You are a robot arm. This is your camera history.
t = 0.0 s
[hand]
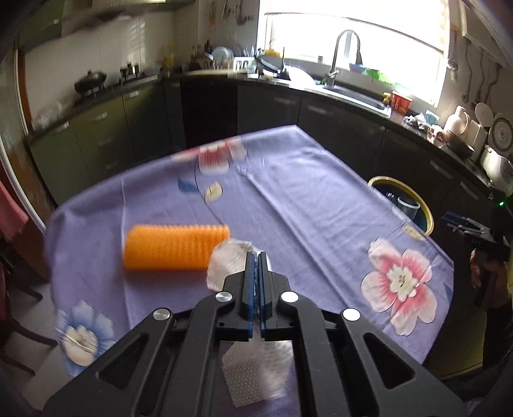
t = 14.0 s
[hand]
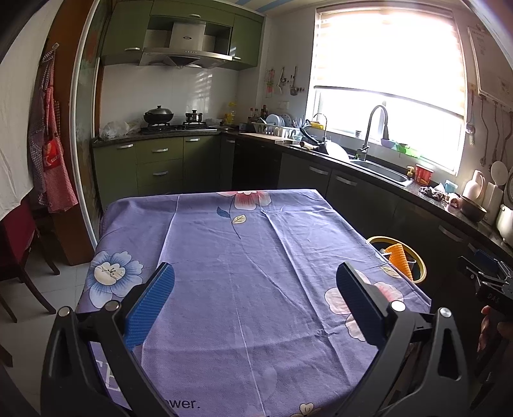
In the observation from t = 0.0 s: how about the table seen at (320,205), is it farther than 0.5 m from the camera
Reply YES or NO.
NO.

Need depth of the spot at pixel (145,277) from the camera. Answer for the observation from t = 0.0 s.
0.215 m.

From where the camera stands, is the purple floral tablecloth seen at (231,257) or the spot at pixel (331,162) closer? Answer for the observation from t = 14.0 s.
The purple floral tablecloth seen at (231,257).

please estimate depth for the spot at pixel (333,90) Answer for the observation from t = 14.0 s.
1.465 m.

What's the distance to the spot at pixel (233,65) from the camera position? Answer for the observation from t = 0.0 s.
1.142 m.

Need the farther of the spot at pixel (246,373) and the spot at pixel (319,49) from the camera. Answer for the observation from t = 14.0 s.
The spot at pixel (319,49).

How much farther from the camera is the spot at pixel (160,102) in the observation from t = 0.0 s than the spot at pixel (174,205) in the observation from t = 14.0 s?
0.911 m.

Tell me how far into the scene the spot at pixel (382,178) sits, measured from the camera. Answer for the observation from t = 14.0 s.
0.794 m.

